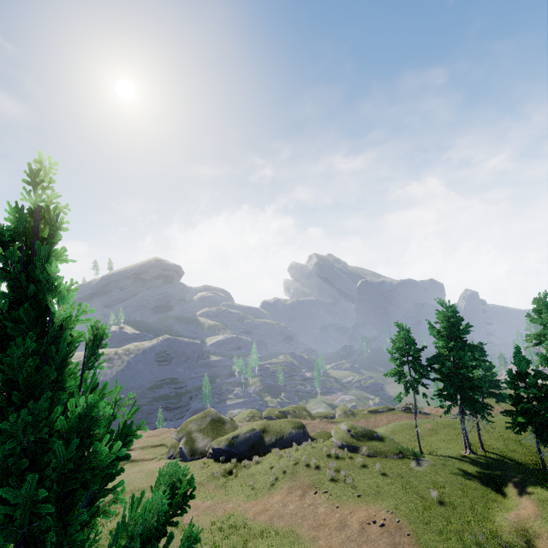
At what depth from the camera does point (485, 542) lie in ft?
51.8

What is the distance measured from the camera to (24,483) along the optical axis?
2041 millimetres

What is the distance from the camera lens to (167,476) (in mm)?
2975

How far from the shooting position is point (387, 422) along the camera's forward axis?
5622cm

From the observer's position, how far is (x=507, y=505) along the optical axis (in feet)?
58.9

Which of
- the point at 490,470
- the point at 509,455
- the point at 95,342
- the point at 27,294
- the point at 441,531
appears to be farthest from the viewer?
the point at 509,455

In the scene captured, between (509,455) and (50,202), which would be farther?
(509,455)

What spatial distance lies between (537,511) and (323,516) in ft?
42.4

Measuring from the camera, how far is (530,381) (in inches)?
792

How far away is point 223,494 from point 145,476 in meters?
13.5

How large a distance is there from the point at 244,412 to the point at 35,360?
6658 cm

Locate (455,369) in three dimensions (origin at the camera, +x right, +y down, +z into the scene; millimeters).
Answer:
(16892, 8863, 25438)

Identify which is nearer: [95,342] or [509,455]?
[95,342]

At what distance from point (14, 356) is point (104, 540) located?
3061 centimetres

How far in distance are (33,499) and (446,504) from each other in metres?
25.8

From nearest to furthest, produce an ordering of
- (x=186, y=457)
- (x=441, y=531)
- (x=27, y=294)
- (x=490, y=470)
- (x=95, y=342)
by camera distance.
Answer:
1. (x=27, y=294)
2. (x=95, y=342)
3. (x=441, y=531)
4. (x=490, y=470)
5. (x=186, y=457)

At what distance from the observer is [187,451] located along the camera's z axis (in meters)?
36.0

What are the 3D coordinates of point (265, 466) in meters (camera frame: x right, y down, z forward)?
(-0.93, 19.97, 28.47)

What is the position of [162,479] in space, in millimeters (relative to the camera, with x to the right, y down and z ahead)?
(-1196, 2203, 2932)

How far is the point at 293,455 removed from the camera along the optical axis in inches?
1106

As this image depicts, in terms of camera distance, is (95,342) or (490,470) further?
(490,470)

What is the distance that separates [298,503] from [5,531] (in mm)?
25974

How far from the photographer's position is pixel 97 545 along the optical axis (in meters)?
20.4
